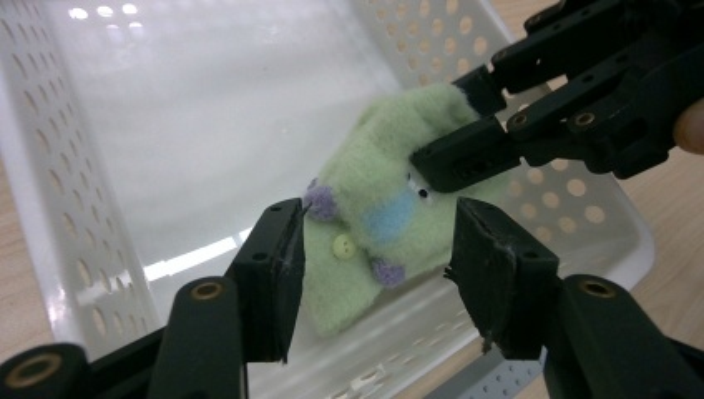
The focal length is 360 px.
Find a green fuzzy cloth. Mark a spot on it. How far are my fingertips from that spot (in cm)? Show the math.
Where the fingertips would meet: pixel (382, 223), depth ≈ 11.4 cm
Green fuzzy cloth: pixel (379, 220), depth ≈ 15.9 cm
Forward = object depth − fingertip depth = 15.9 − 11.4 = 4.5 cm
Right of the fingertips ≈ 0.2 cm
Down from the fingertips ≈ 0.2 cm
Straight-line distance = √(forward² + right² + down²) = √(4.5² + 0.2² + 0.2²) = 4.5 cm
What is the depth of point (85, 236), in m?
0.116
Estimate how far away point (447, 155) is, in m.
0.158
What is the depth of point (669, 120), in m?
0.100
